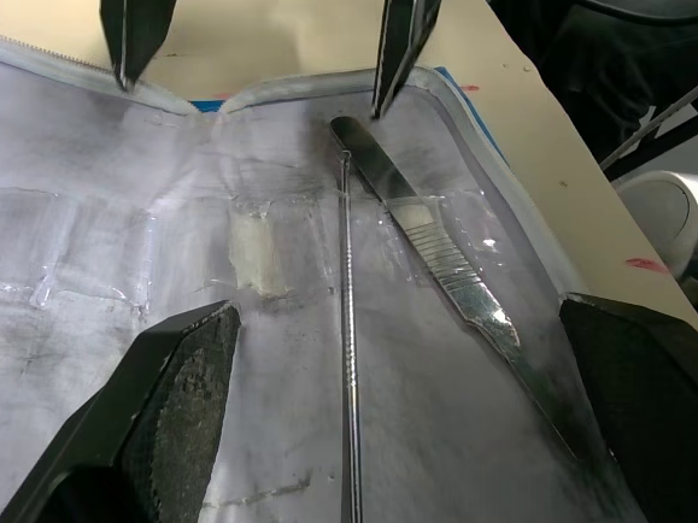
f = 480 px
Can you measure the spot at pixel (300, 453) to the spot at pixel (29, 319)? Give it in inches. 2.3 inches
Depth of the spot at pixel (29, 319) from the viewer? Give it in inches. 3.7 inches
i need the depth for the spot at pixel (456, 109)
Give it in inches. 6.1 inches
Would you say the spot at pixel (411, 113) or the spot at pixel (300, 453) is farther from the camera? the spot at pixel (411, 113)
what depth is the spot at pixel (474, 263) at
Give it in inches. 4.4 inches
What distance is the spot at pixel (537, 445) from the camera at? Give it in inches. 3.3 inches
